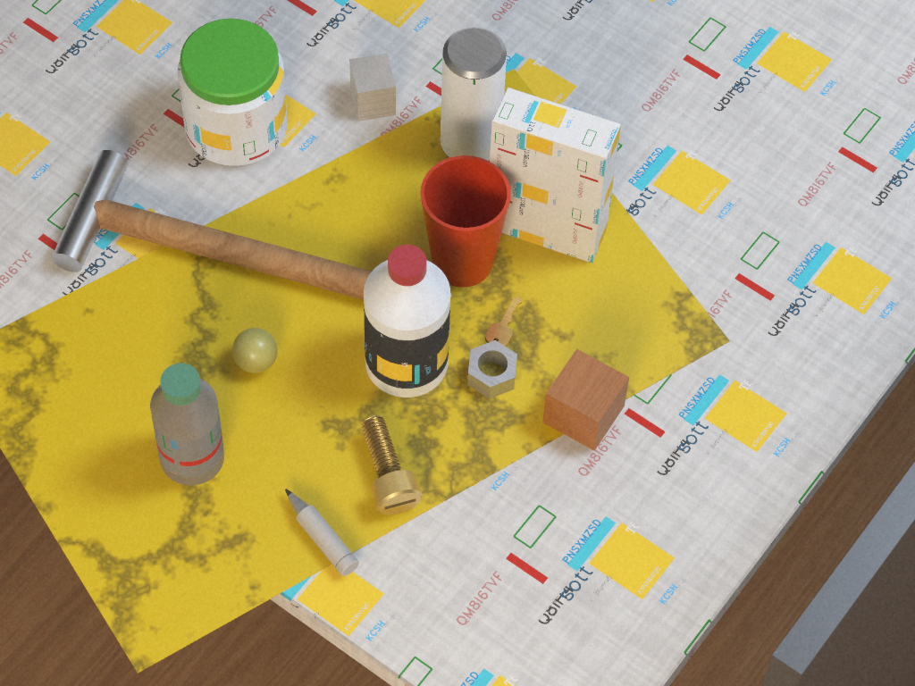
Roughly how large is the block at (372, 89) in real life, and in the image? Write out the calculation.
Physical size: about 5.3 cm
Opposite edges: (368, 57), (377, 117)
Size in pixels = sqrt((377 - 368)^2 + (117 - 57)^2) = 61 px
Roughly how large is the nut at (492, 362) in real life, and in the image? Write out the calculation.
Physical size: about 4.8 cm
Opposite edges: (489, 398), (495, 341)
Size in pixels = sqrt((495 - 489)^2 + (398 - 341)^2) = 57 px
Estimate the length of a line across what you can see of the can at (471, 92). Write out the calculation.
Physical size: about 5.2 cm
Opposite edges: (441, 92), (503, 94)
Size in pixels = sqrt((503 - 441)^2 + (94 - 92)^2) = 62 px
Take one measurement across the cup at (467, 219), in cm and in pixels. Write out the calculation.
Physical size: about 6.6 cm
Opposite edges: (427, 227), (506, 213)
Size in pixels = sqrt((506 - 427)^2 + (227 - 213)^2) = 80 px
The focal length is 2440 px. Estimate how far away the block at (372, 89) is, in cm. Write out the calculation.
Depth = focal length * physical size / size in pixels = 2440 * 5.3 / 61 = 212.0 cm
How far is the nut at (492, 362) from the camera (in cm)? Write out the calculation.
Depth = focal length * physical size / size in pixels = 2440 * 4.8 / 57 = 205.5 cm
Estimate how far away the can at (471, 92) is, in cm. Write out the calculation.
Depth = focal length * physical size / size in pixels = 2440 * 5.2 / 62 = 204.6 cm
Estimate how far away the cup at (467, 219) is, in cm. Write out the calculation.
Depth = focal length * physical size / size in pixels = 2440 * 6.6 / 80 = 201.3 cm
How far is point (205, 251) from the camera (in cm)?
205.2
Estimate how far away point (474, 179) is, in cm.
201.8
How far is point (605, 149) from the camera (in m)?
1.941
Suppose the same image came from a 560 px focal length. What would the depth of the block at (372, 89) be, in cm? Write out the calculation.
Depth = focal length * physical size / size in pixels = 560 * 5.3 / 61 = 48.7 cm
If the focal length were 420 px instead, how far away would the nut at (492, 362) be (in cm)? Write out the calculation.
Depth = focal length * physical size / size in pixels = 420 * 4.8 / 57 = 35.4 cm
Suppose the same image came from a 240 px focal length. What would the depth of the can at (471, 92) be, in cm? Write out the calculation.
Depth = focal length * physical size / size in pixels = 240 * 5.2 / 62 = 20.1 cm
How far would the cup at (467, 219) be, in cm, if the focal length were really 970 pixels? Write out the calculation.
Depth = focal length * physical size / size in pixels = 970 * 6.6 / 80 = 80.0 cm
